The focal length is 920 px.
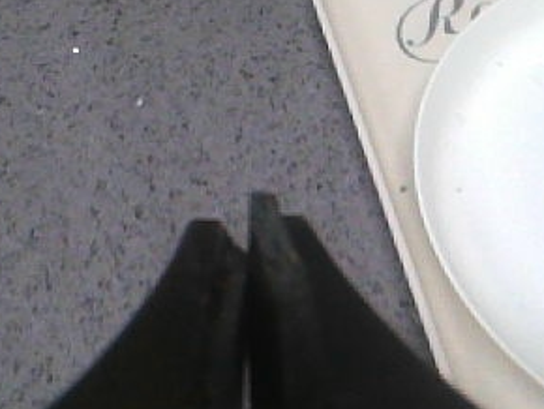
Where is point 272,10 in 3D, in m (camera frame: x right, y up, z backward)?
(0.001, 0.077, -0.359)

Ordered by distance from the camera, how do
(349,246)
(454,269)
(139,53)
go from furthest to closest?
1. (139,53)
2. (349,246)
3. (454,269)

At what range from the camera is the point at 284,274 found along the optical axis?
4.08 inches

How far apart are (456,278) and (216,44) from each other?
133 millimetres

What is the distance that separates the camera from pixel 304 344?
0.089 m

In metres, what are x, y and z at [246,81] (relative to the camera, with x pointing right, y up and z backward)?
(-0.009, 0.046, -0.343)

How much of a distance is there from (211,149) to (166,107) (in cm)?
2.5

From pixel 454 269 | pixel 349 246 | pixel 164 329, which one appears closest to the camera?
pixel 164 329

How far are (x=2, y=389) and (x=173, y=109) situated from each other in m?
0.112

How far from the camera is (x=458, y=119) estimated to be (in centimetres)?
32.2

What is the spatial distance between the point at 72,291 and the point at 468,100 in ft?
0.495

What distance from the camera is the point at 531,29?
33.5 centimetres

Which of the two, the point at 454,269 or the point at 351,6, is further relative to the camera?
the point at 351,6

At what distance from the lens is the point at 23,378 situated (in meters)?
0.295

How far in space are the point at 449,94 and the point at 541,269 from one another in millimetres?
66

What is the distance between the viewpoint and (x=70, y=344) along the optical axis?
0.984 feet

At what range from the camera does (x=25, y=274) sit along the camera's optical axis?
312 millimetres

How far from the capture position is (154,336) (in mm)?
91

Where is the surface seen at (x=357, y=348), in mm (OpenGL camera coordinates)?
(8, -13, -88)

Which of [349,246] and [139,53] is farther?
[139,53]

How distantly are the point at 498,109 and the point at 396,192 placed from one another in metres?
0.049

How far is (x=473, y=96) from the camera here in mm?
326

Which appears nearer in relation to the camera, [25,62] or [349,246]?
[349,246]
